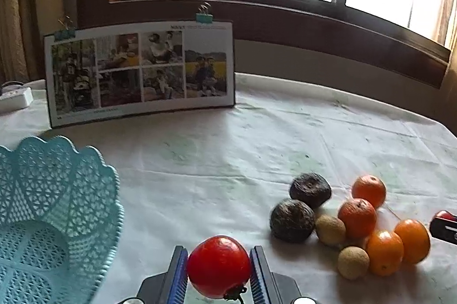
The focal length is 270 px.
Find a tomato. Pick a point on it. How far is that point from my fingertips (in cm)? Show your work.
Where the fingertips would meet: pixel (216, 258), depth: about 13.1 cm
Tomato: pixel (218, 266), depth: about 10.5 cm
Ahead = object depth - fingertip depth = 10.5 - 13.1 = -2.6 cm
Right of the fingertips: about 0.1 cm
Down from the fingertips: about -0.3 cm
Straight-line distance = sqrt(ahead^2 + right^2 + down^2) = sqrt((-2.6)^2 + 0.1^2 + (-0.3)^2) = 2.6 cm
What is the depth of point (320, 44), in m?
0.695
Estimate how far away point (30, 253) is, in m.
0.181
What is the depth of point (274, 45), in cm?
70.2
